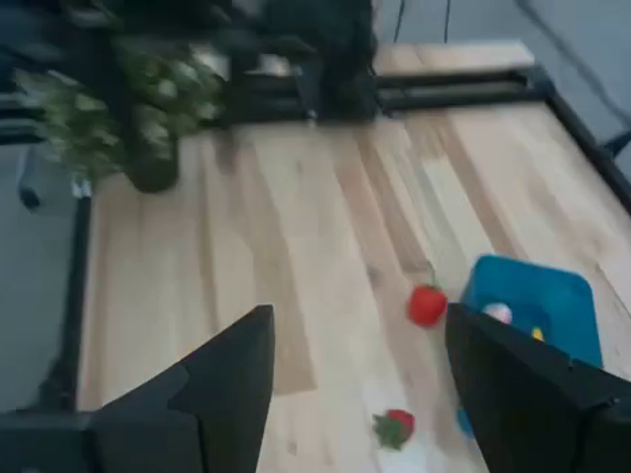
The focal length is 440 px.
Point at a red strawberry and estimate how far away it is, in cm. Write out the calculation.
Position in the image: (391, 423)
Endpoints: (374, 429), (413, 429)
Apparent size = 413 - 374 = 39 px
Real size ~ 3.8 cm
Depth = focal length * real size / apparent size = 440 * 3.8 / 39 = 42.9 cm
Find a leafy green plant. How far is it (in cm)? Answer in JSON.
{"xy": [175, 85], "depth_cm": 43.6}
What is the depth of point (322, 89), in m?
0.669
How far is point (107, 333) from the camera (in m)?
0.462
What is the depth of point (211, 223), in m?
0.553
